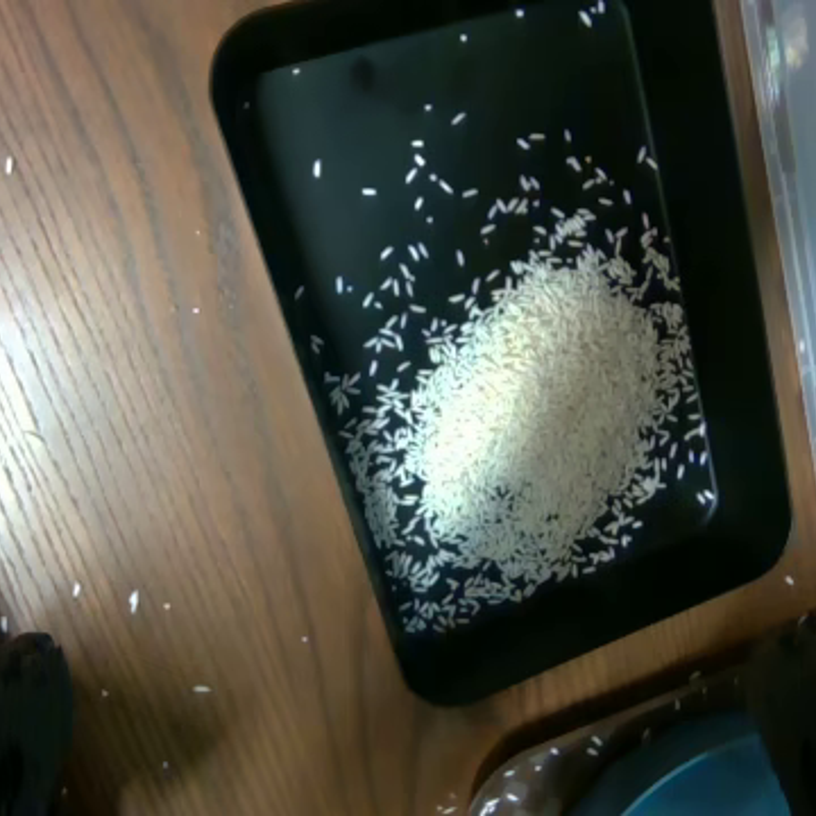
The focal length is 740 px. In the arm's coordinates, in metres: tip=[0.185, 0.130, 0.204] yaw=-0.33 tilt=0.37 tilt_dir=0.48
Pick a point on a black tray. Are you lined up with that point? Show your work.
Black tray: pixel (332, 66)
Where the gripper would land: (266, 392)
Offset right in the picture ≈ 0.026 m
Offset up in the picture ≈ 0.125 m
Picture right, in the arm's axes = (cos(yaw), sin(yaw)) = (cos(-0.33), sin(-0.33)) = (0.946, -0.324)
Picture up, in the arm's axes = (-sin(yaw), cos(yaw)) = (0.324, 0.946)
Move = offset right × picture right + offset up × picture up = 0.026 × (0.946, -0.324) + 0.125 × (0.324, 0.946) = (0.065, 0.110) m
Target = tip + move = (0.185, 0.130) + (0.065, 0.110) = (0.250, 0.240) m
Distance to move = √(0.065² + 0.110²) = 0.128 m
Lined up (within 0.02 m)? 0.128 ≥ 0.02, so no
